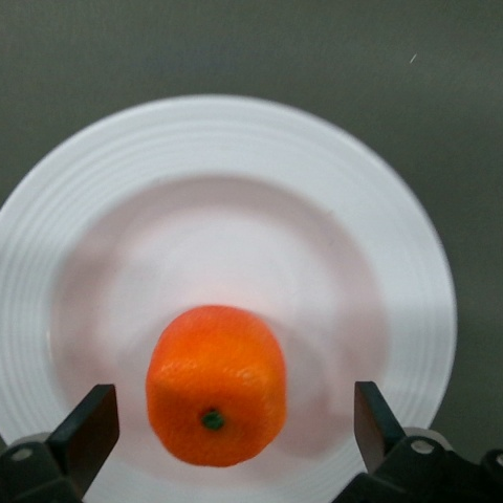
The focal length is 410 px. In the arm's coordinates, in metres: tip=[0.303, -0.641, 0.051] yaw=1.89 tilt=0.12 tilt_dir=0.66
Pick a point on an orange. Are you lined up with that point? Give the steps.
Orange: pixel (217, 385)
Where the gripper would land: (237, 409)
Offset right in the picture ≈ -0.007 m
Offset up in the picture ≈ 0.014 m
Picture right, in the arm's axes = (cos(yaw), sin(yaw)) = (cos(1.89), sin(1.89)) = (-0.314, 0.949)
Picture up, in the arm's axes = (-sin(yaw), cos(yaw)) = (-0.949, -0.314)
Move = offset right × picture right + offset up × picture up = -0.007 × (-0.314, 0.949) + 0.014 × (-0.949, -0.314) = (-0.011, -0.011) m
Target = tip + move = (0.303, -0.641) + (-0.011, -0.011) = (0.292, -0.652) m
Distance to move = √((-0.011)² + (-0.011)²) = 0.016 m
Lined up (within 0.02 m)? 0.016 < 0.02, so yes
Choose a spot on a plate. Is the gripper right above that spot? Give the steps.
Plate: pixel (213, 147)
Where the gripper would land: (237, 409)
Offset right in the picture ≈ -0.007 m
Offset up in the picture ≈ 0.106 m
Picture right, in the arm's axes = (cos(yaw), sin(yaw)) = (cos(1.89), sin(1.89)) = (-0.314, 0.949)
Picture up, in the arm's axes = (-sin(yaw), cos(yaw)) = (-0.949, -0.314)
Move = offset right × picture right + offset up × picture up = -0.007 × (-0.314, 0.949) + 0.106 × (-0.949, -0.314) = (-0.098, -0.040) m
Target = tip + move = (0.303, -0.641) + (-0.098, -0.040) = (0.205, -0.681) m
Distance to move = √((-0.098)² + (-0.040)²) = 0.106 m
Lined up (within 0.02 m)? 0.106 ≥ 0.02, so no
